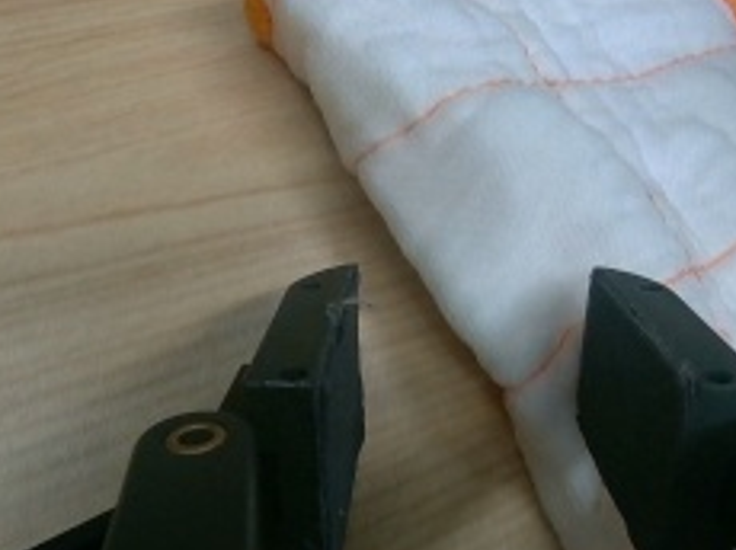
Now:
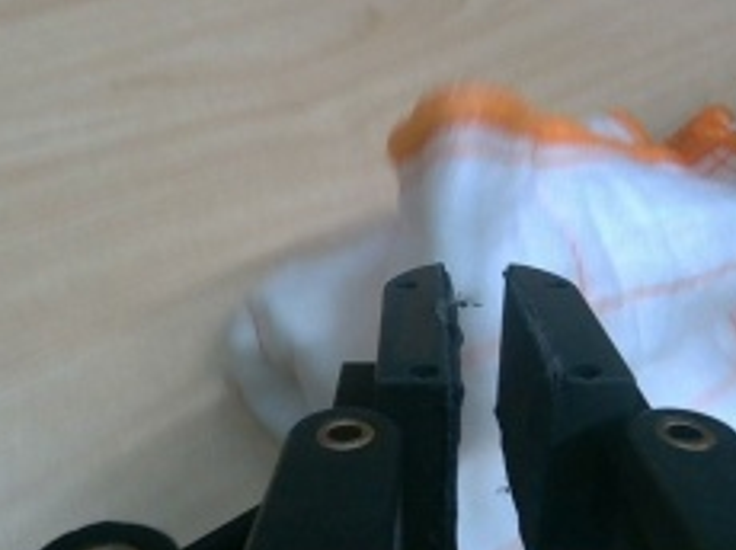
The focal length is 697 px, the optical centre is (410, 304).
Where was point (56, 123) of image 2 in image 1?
[281, 163]
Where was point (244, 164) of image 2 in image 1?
hidden
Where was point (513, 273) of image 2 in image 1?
moved
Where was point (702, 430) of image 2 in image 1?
on the gripper
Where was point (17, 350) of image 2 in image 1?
out of view
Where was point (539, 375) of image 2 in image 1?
on the gripper
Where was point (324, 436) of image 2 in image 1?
on the gripper
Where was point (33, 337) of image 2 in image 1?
out of view
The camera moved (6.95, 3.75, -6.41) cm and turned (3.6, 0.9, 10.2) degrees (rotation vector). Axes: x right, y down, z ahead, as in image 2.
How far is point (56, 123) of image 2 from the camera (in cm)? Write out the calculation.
Same point in image 1: (281, 163)
Lens distortion: small
Corrected for the turn = (281, 163) rotated by (-3.6, -0.9, -10.2) degrees = (252, 233)
Shift in x = 252 − 56 = 196 px
Pixels from centre = 252 − 410 = -158 px
Depth = (focal length × move right − pixels from centre × move ahead) ÷ shift = (697 × 6.95 − (-158) × (-6.41)) ÷ 196 = (4844.15 − 1012.78) ÷ 196 = 3831.37 ÷ 196 = 19.5 cm
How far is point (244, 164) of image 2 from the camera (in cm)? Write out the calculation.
Same point in image 1: hidden, so can't triangulate
Estimated depth ≈ 19.8 cm
